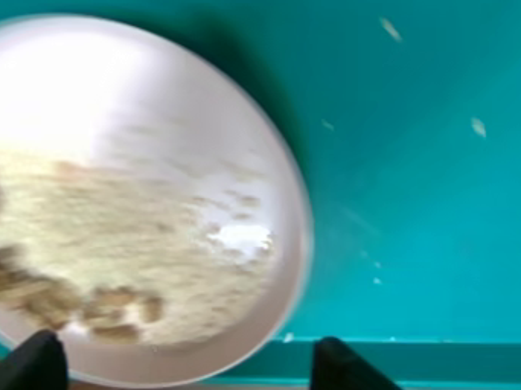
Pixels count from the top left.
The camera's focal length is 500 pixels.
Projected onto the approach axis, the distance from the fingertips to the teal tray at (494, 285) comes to 10.3 cm.
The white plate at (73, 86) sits 20.2 cm from the camera.
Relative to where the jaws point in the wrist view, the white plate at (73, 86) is 1.8 cm up.
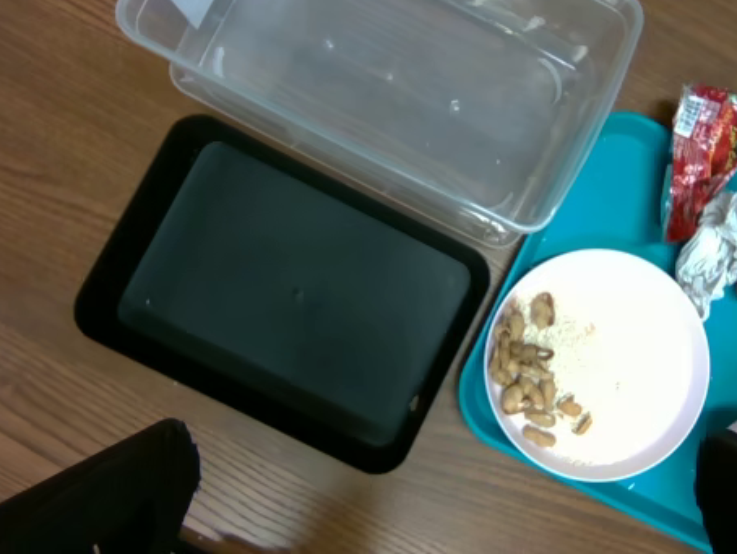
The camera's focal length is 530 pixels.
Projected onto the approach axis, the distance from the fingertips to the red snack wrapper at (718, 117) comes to 36.4 cm.
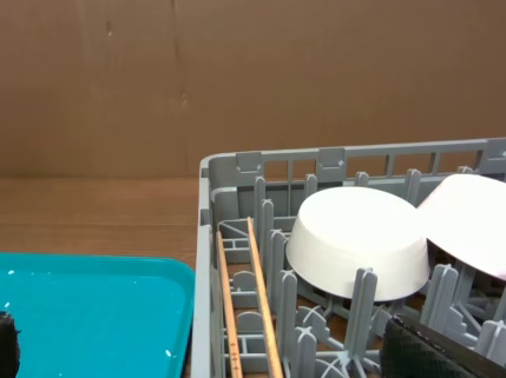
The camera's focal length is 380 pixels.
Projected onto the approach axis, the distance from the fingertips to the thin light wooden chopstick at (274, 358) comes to 12.0 cm.
